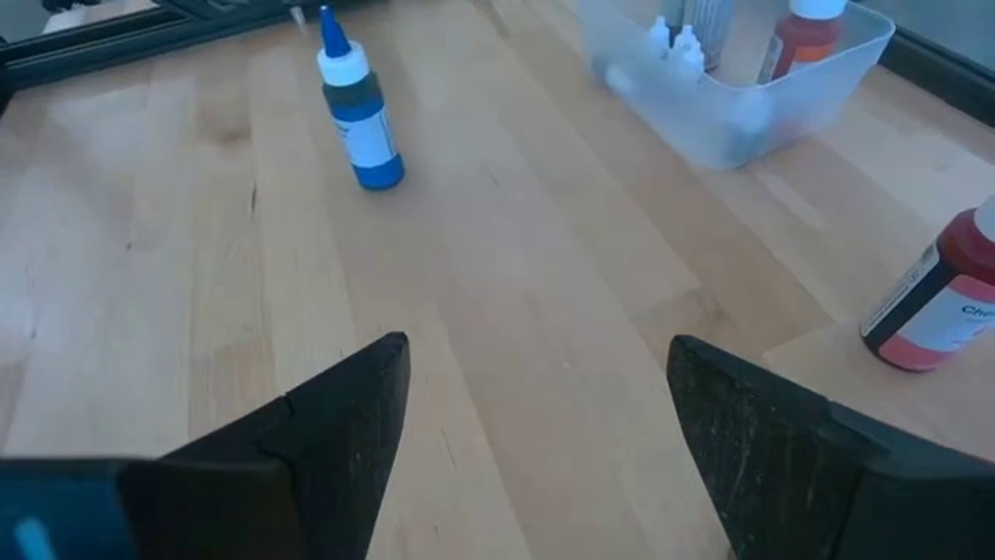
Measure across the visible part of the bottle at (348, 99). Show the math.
True size ~ 3.4 cm
Edges: (328, 106), (379, 89)
Apparent size = sqrt((379 - 328)**2 + (106 - 89)**2) = 54 px
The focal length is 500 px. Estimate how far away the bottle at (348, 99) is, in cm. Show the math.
Distance from the camera = focal length * true size / apparent size = 500 * 3.4 / 54 = 31.5 cm
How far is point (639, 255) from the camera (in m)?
0.29
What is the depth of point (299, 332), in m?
0.29
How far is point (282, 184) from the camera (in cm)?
37.1
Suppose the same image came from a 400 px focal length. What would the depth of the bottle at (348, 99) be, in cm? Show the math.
Distance from the camera = focal length * true size / apparent size = 400 * 3.4 / 54 = 25.2 cm
